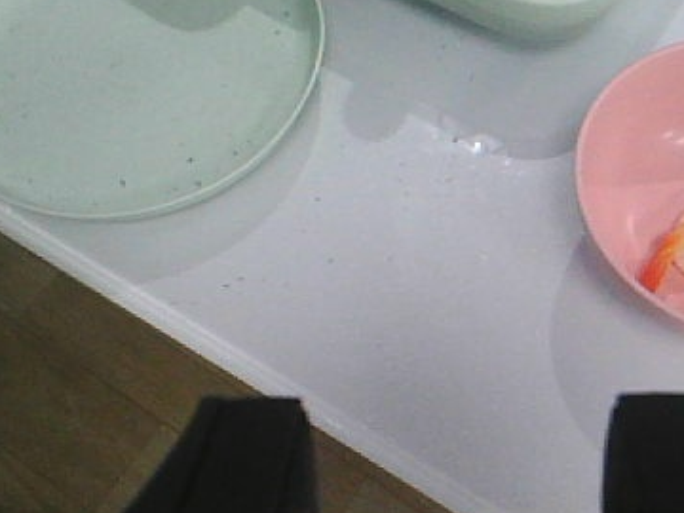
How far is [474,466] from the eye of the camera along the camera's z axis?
0.372m

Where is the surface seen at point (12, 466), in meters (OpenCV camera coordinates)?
(-0.388, 0.248, 1.181)

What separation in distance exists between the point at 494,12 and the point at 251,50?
12.2cm

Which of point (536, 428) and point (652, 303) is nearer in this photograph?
point (652, 303)

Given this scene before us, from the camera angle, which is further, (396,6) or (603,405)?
(396,6)

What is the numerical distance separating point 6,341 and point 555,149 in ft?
3.228

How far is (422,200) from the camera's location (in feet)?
1.387

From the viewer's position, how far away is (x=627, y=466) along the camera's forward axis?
3.84 inches

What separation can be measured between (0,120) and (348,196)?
0.166m

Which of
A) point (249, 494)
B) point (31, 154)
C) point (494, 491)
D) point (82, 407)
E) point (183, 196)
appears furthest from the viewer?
point (82, 407)

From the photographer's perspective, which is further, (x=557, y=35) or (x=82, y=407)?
(x=82, y=407)

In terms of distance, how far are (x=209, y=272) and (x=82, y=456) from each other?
83.4 centimetres

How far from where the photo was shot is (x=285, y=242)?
419mm

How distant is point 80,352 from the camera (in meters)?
1.234

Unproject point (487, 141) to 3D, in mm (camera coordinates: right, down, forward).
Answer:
(68, -54, 433)

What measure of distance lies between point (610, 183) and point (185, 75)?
20.7 centimetres

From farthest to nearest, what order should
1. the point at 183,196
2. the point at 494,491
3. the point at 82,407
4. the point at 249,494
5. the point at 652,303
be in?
the point at 82,407, the point at 183,196, the point at 494,491, the point at 652,303, the point at 249,494

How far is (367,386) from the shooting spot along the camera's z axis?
1.278ft

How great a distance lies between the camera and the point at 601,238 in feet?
1.138

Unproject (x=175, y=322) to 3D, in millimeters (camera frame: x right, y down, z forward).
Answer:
(-70, 27, 409)

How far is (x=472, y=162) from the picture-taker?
1.407 feet

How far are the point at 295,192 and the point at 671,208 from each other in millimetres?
168

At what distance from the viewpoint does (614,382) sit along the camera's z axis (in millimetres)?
382
